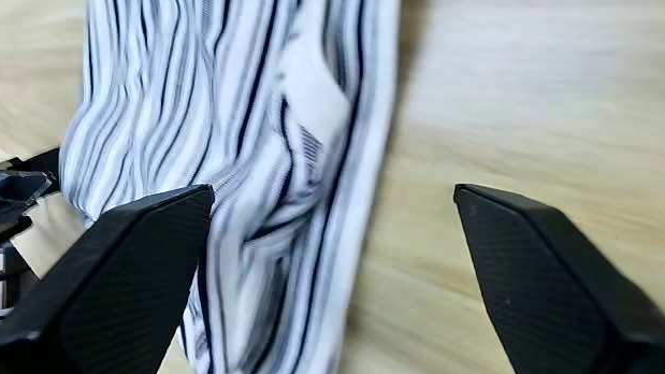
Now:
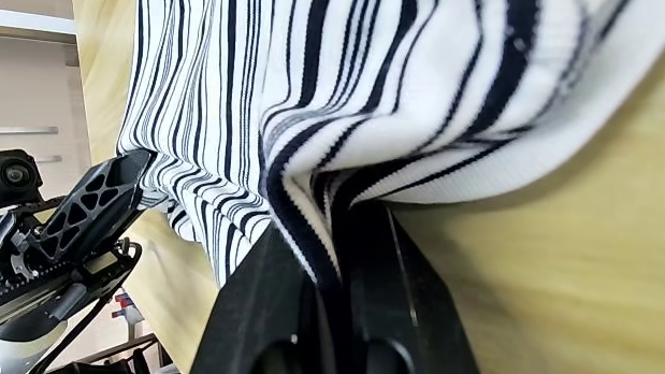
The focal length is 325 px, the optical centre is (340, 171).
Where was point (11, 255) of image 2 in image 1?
out of view
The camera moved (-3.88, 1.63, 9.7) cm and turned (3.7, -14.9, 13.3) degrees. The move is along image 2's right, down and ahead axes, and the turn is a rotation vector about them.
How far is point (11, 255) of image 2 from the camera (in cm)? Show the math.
Same point in image 1: out of view, so can't triangulate
Depth by eye: about 19.6 cm
